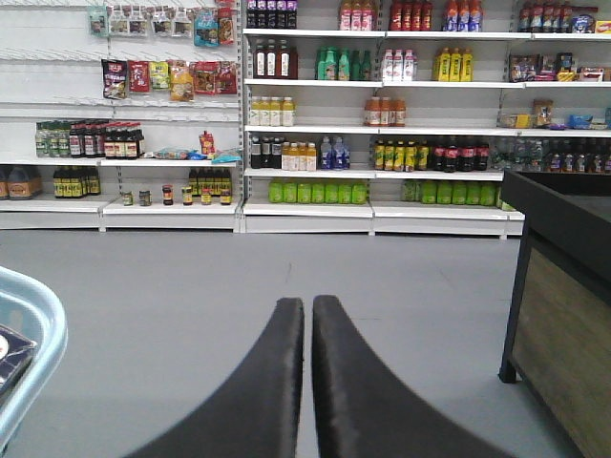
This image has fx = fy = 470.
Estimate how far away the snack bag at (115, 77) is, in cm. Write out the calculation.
True size ~ 25.6 cm
Endpoints: (115, 60), (115, 98)
Size in the image = 98 - 60 = 38 px
Distance from the camera = focal length * true size / size in the image = 470 * 25.6 / 38 = 316.6 cm
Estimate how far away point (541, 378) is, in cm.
143.1
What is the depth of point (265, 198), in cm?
347.2
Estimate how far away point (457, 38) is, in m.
3.13
